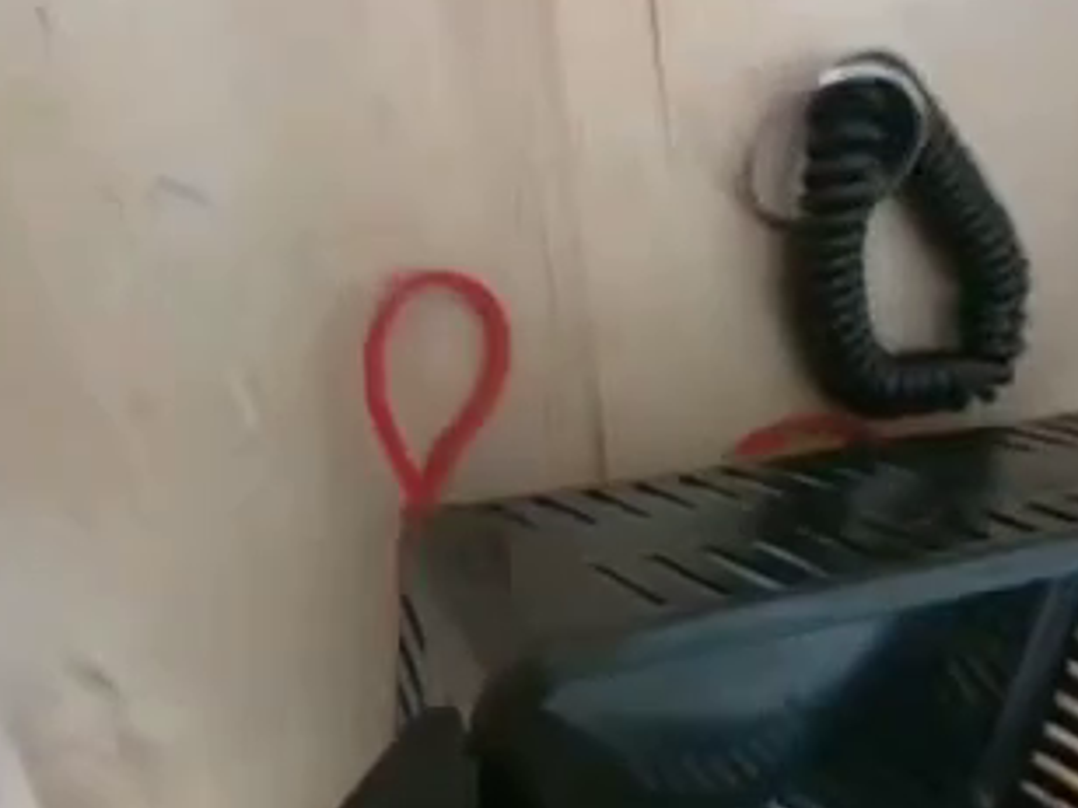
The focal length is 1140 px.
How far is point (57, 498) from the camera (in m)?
0.14
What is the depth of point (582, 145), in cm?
15.1
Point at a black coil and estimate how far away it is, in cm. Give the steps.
Pixel: (862, 117)
Edge pixels: (908, 96), (908, 414)
Size in the image = 414 - 96 = 318 px
True size ≈ 4.7 cm
Distance from the camera = focal length × true size / size in the image = 1140 × 4.7 / 318 = 16.8 cm
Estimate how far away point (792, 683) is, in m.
0.19
